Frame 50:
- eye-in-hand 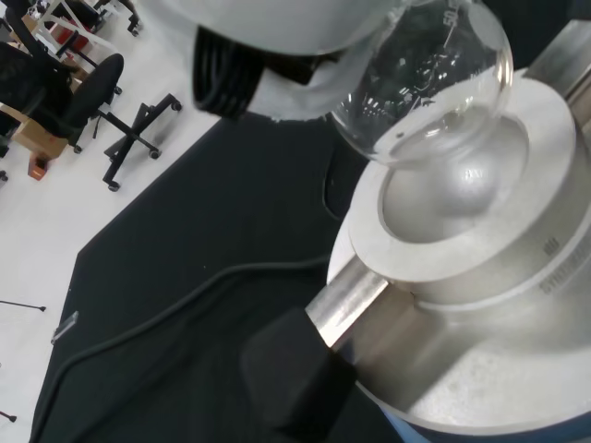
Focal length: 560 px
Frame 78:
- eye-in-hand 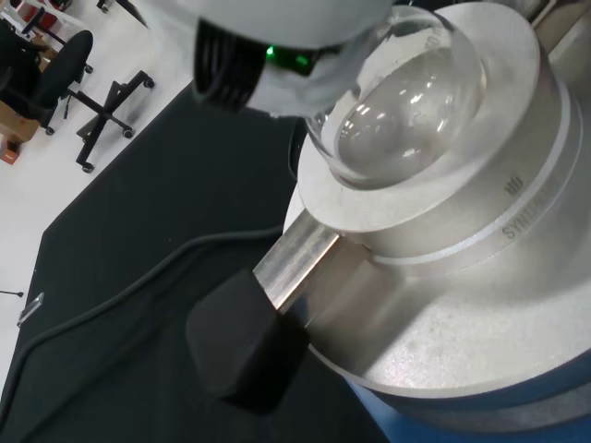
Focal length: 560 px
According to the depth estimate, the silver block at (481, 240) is 14.6 centimetres from the camera.
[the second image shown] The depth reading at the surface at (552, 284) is 13.9 centimetres.
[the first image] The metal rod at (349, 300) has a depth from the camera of 18.4 centimetres.
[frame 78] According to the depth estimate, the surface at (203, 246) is 43.7 centimetres from the camera.
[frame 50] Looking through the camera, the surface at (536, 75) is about 19.0 centimetres away.
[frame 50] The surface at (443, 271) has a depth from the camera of 16.2 centimetres.
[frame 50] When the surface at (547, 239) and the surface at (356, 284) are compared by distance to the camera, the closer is the surface at (547, 239).
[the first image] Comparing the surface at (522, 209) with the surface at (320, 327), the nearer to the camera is the surface at (522, 209).
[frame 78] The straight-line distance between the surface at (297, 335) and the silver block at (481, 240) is 5.8 centimetres.
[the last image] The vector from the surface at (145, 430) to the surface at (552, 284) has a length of 30.0 centimetres.
